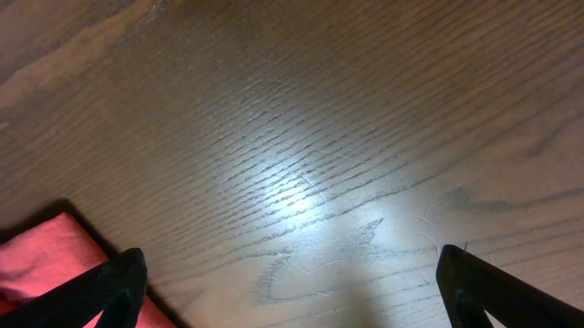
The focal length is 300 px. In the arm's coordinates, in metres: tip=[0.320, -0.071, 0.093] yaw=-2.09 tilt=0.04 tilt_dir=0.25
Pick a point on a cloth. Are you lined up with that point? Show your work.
Cloth: pixel (53, 251)
Spot straight below the gripper: (295, 153)
Offset right in the image ≈ -0.184 m
Offset up in the image ≈ -0.081 m
Image right, in the arm's axes = (cos(yaw), sin(yaw)) = (cos(-2.09), sin(-2.09)) = (-0.496, -0.868)
Image up, in the arm's axes = (-sin(yaw), cos(yaw)) = (0.868, -0.496)
Move = offset right · image right + offset up · image up = -0.184 · (-0.496, -0.868) + (-0.081) · (0.868, -0.496) = (0.021, 0.200) m
Goal = tip + move = (0.320, -0.071) + (0.021, 0.200) = (0.341, 0.129) m
Length of the move = √(0.021² + 0.200²) = 0.201 m
Lined up (within 0.02 m)? 0.201 ≥ 0.02, so no
